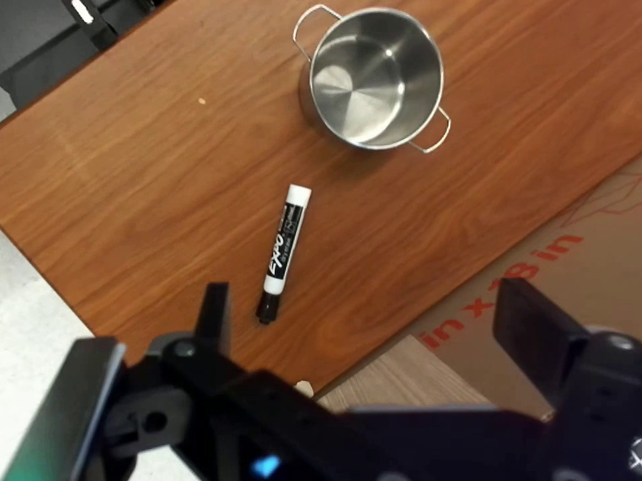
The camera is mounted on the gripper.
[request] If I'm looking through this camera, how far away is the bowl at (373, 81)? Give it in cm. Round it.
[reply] about 40 centimeters
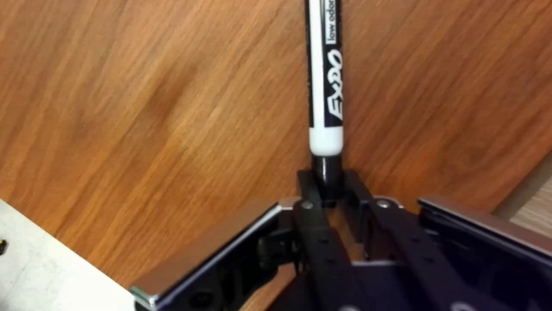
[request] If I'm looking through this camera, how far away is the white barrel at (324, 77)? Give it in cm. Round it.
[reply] about 14 centimeters
